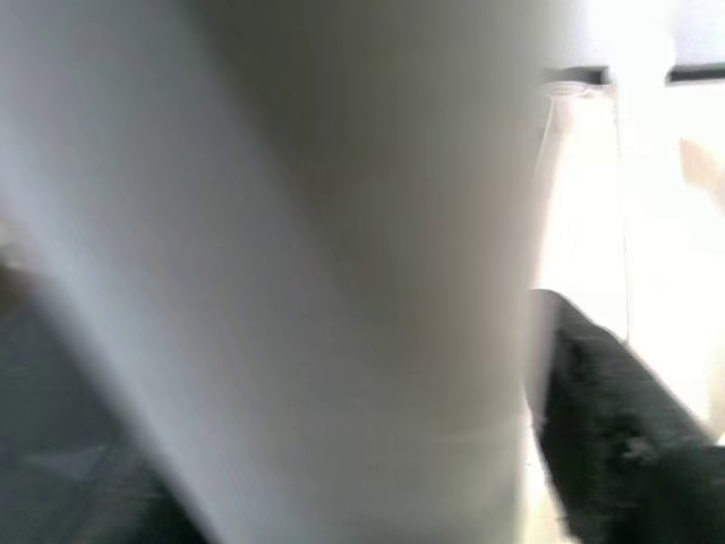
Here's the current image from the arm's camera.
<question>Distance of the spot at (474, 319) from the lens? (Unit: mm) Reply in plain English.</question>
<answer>Approximately 57 millimeters.</answer>
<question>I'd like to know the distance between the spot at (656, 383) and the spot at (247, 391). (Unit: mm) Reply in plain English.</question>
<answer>56 millimeters or so.</answer>
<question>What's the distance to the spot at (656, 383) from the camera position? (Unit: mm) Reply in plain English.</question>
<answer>The camera is 63 millimeters from the spot at (656, 383).</answer>
